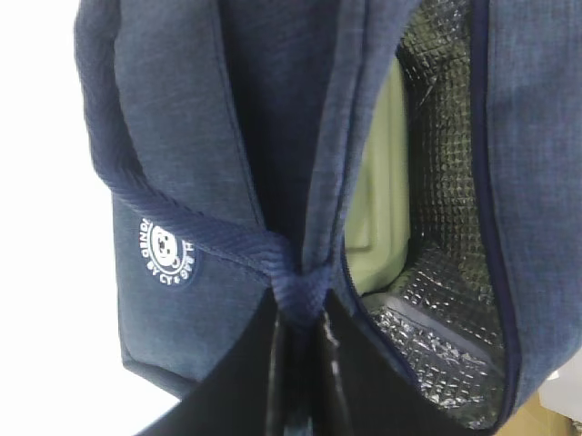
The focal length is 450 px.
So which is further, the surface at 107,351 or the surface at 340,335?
the surface at 107,351
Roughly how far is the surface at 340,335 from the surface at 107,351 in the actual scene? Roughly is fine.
approximately 20cm
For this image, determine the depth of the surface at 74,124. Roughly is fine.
approximately 24cm
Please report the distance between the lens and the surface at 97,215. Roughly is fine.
approximately 24cm
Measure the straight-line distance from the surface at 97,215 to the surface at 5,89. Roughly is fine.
approximately 8cm
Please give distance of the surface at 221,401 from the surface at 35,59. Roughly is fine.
approximately 22cm
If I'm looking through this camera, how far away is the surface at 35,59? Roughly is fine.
approximately 23cm
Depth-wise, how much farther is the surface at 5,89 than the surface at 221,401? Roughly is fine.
approximately 15cm
